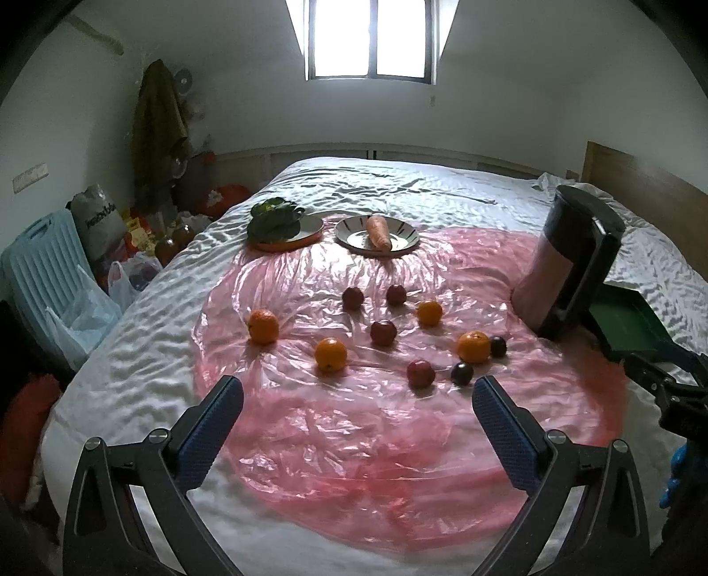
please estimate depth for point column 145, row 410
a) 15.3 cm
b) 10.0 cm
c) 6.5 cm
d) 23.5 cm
d
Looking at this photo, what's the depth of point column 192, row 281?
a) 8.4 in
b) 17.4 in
b
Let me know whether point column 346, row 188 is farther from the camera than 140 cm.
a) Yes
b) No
b
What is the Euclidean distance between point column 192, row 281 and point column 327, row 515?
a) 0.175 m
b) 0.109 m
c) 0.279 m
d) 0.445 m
d
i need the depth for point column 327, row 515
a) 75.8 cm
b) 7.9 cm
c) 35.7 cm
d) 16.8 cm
d
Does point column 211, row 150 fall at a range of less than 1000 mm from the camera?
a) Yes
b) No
b
